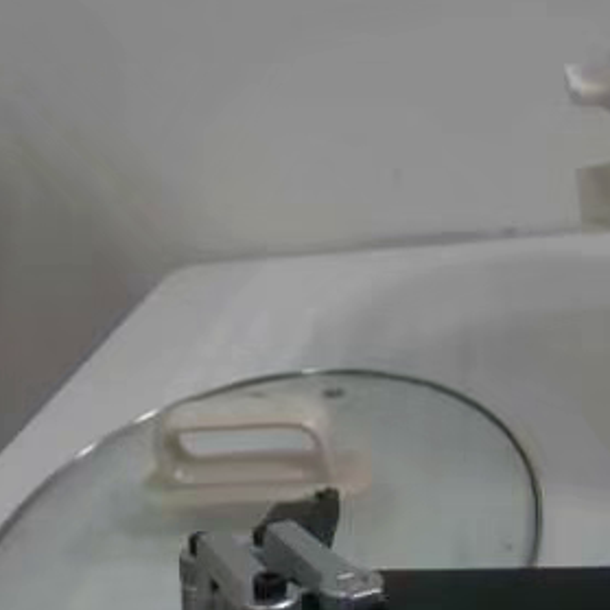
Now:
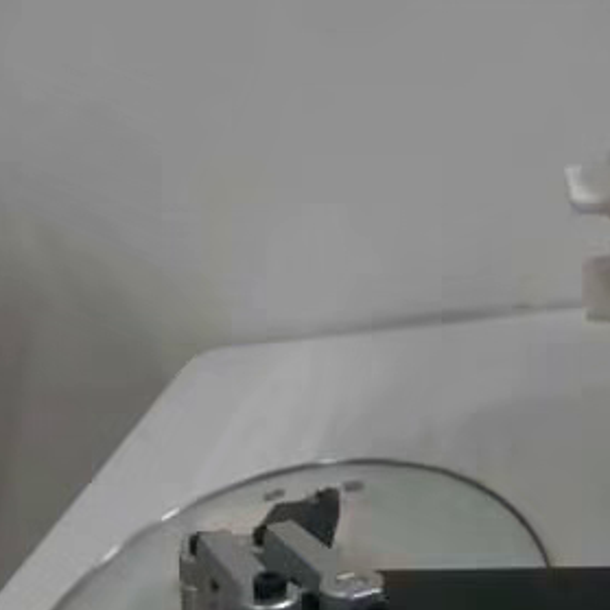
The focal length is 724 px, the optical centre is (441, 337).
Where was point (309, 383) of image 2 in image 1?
[291, 299]
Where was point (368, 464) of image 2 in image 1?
[350, 374]
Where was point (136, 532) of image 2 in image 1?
[110, 434]
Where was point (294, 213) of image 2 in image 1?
[279, 124]
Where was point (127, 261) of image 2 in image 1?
[105, 169]
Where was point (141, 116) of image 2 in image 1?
[120, 14]
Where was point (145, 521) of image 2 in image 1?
[120, 424]
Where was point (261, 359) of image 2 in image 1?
[242, 276]
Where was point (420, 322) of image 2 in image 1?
[407, 245]
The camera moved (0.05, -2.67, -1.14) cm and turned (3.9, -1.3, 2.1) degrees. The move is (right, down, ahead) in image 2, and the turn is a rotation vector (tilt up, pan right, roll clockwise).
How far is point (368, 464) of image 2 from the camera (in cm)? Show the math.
Same point in image 1: (350, 374)
Lens distortion: small
Without the rotation = (350, 374) rotated by (-3.9, 1.3, -2.1) degrees = (368, 427)
Disparity in y = 427 - 464 = -37 px
Pixels from centre = 427 - 337 = 90 px
Depth = (focal length * move down - pixels from centre * move ahead) / disparity = (724 * (-2.67) - 90 * (-1.14)) / (-37) = (-1933.08 - (-102.6)) / (-37) = -1830.48 / (-37) = 49.5 cm
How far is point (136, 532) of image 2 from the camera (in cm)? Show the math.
Same point in image 1: (110, 434)
Lens distortion: small
Without the rotation = (110, 434) rotated by (-3.9, 1.3, -2.1) degrees = (130, 495)
Disparity in y = 495 - 532 = -37 px
Pixels from centre = 495 - 337 = 158 px
Depth = (focal length * move down - pixels from centre * move ahead) / disparity = (724 * (-2.67) - 158 * (-1.14)) / (-37) = (-1933.08 - (-180.12)) / (-37) = -1752.96 / (-37) = 47.4 cm
